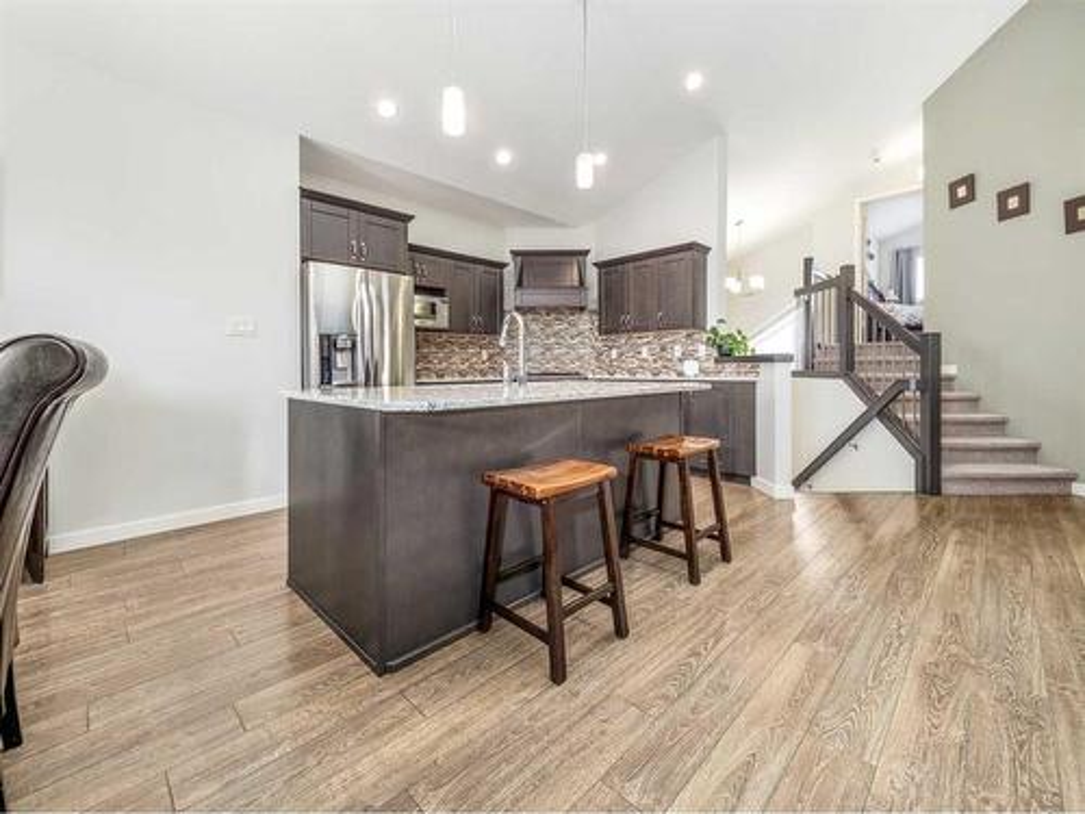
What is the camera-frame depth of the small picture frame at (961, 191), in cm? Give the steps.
Edges: (974, 173), (949, 208)
Real span across the view: about 39.8 cm
Span in pixels = sqrt((974 - 949)^2 + (208 - 173)^2) = 43 px
Focal length: about 490 px
Depth = focal length * real span / span in pixels = 490 * 39.8 / 43 = 453.5 cm
